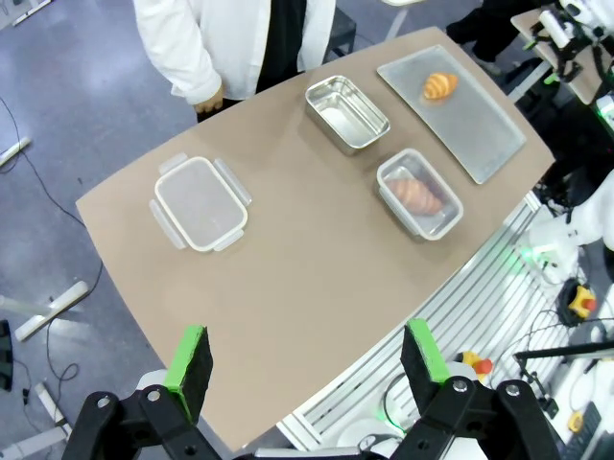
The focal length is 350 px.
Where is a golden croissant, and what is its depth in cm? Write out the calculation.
Position in the image: (414, 195)
Opposite edges: (398, 179), (432, 214)
Span in the image = √((432 - 398)² + (214 - 179)²) = 49 px
Physical span ≈ 10.9 cm
Distance from the camera = focal length × physical span / span in the image = 350 × 10.9 / 49 = 77.9 cm
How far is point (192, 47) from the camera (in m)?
0.58
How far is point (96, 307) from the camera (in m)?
1.37
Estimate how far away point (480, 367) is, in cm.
71.6
